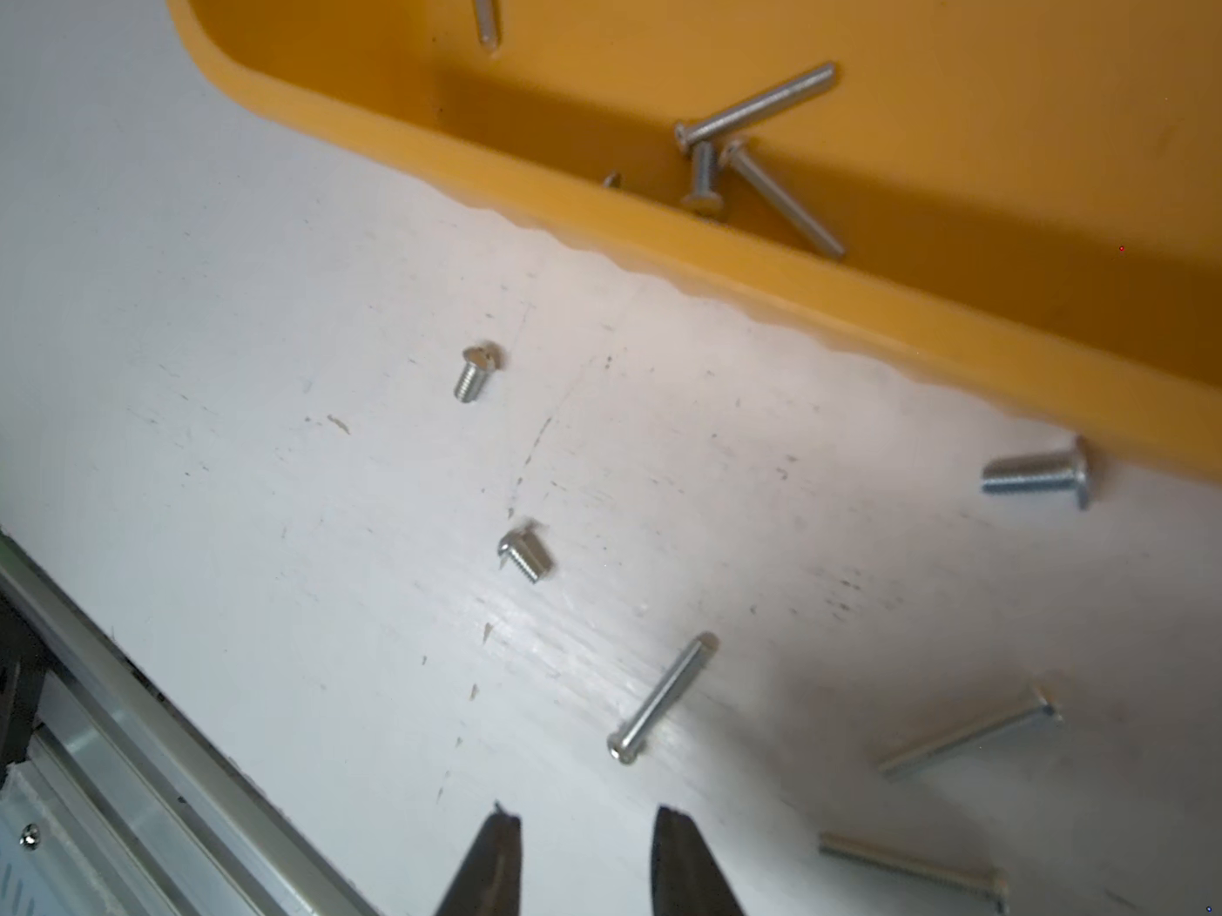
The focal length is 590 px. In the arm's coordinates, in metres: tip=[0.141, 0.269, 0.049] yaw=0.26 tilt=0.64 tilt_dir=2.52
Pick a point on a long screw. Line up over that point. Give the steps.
Long screw: at (626, 742)
Spot straight below the gripper: (661, 747)
Gap right in the picture: about -0.009 m
Gap up in the picture: about -0.001 m
Picture right, in the arm's axes = (cos(yaw), sin(yaw)) = (cos(0.26), sin(0.26)) = (0.966, 0.257)
Picture up, in the arm's axes = (-sin(yaw), cos(yaw)) = (-0.257, 0.966)
Move = gap right * picture right + gap up * picture up = -0.009 * (0.966, 0.257) + (-0.001) * (-0.257, 0.966) = (-0.008, -0.003) m
Target = tip + move = (0.141, 0.269) + (-0.008, -0.003) = (0.133, 0.266) m
Length of the move = sqrt((-0.008)^2 + (-0.003)^2) = 0.009 m
Lined up to begin with (within 0.02 m)? 0.009 < 0.02, so yes
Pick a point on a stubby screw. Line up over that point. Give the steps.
Stubby screw: at (522, 546)
Spot straight below the gripper: (661, 747)
Gap right in the picture: about -0.037 m
Gap up in the picture: about 0.043 m
Picture right, in the arm's axes = (cos(yaw), sin(yaw)) = (cos(0.26), sin(0.26)) = (0.966, 0.257)
Picture up, in the arm's axes = (-sin(yaw), cos(yaw)) = (-0.257, 0.966)
Move = gap right * picture right + gap up * picture up = -0.037 * (0.966, 0.257) + 0.043 * (-0.257, 0.966) = (-0.047, 0.032) m
Target = tip + move = (0.141, 0.269) + (-0.047, 0.032) = (0.094, 0.301) m
Length of the move = sqrt((-0.047)^2 + 0.032^2) = 0.057 m
Lined up to begin with (within 0.02 m)? 0.057 >= 0.02, so no
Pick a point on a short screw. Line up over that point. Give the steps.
Short screw: at (1033, 474)
Spot straight below the gripper: (661, 747)
Gap right in the picture: about 0.069 m
Gap up in the picture: about 0.058 m
Picture right, in the arm's axes = (cos(yaw), sin(yaw)) = (cos(0.26), sin(0.26)) = (0.966, 0.257)
Picture up, in the arm's axes = (-sin(yaw), cos(yaw)) = (-0.257, 0.966)
Move = gap right * picture right + gap up * picture up = 0.069 * (0.966, 0.257) + 0.058 * (-0.257, 0.966) = (0.052, 0.074) m
Target = tip + move = (0.141, 0.269) + (0.052, 0.074) = (0.193, 0.343) m
Length of the move = sqrt(0.052^2 + 0.074^2) = 0.090 m
Lined up to begin with (within 0.02 m)? 0.090 >= 0.02, so no
